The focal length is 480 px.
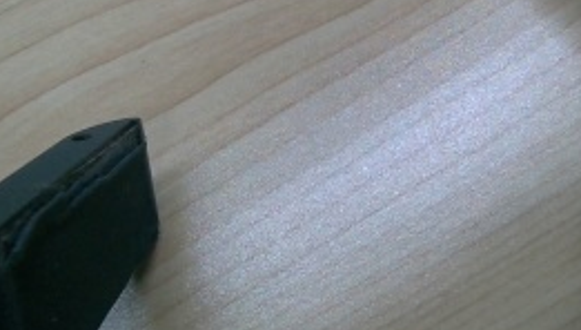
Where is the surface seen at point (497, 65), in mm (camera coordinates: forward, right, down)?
(106, 48, -23)

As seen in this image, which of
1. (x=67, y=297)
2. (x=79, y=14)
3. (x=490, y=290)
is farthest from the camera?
(x=79, y=14)

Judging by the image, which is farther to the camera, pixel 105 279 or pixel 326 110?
pixel 326 110

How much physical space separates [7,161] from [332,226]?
0.070 meters

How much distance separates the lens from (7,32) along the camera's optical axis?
0.404 feet

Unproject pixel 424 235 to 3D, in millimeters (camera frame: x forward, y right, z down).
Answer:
(95, 27, 14)

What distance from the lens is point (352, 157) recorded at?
10.3 cm

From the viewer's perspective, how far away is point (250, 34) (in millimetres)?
116

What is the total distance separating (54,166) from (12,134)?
51mm

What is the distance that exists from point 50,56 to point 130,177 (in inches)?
2.16

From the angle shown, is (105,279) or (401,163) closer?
(105,279)

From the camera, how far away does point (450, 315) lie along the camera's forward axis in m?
0.090

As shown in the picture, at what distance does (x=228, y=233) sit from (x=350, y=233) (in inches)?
0.97

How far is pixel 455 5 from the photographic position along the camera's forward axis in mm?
113

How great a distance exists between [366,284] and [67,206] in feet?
0.176

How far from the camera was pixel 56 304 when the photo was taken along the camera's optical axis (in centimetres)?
6.6

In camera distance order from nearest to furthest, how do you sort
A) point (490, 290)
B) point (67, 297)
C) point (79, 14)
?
point (67, 297), point (490, 290), point (79, 14)

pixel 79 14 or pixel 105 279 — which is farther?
pixel 79 14

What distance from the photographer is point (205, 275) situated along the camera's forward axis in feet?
0.322

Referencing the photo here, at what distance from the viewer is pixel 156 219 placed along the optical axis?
3.94 inches

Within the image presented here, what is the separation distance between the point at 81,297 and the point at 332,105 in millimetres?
61

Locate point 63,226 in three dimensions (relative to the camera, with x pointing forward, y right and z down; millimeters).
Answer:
(67, -28, 8)

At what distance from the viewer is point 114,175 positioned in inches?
3.05
